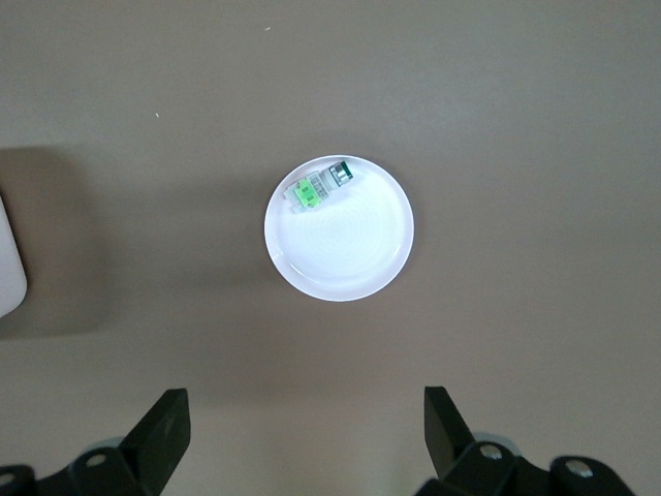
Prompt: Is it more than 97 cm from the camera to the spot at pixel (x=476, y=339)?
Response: no

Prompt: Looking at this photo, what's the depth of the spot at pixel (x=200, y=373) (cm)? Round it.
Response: Somewhere near 57 cm.

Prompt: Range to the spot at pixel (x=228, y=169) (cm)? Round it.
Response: About 50 cm.

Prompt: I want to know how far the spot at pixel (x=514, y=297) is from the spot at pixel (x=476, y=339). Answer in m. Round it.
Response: 0.08 m

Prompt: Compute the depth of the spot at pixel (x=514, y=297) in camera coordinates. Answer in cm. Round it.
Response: Roughly 53 cm.

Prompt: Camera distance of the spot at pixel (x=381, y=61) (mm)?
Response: 461 mm or so.

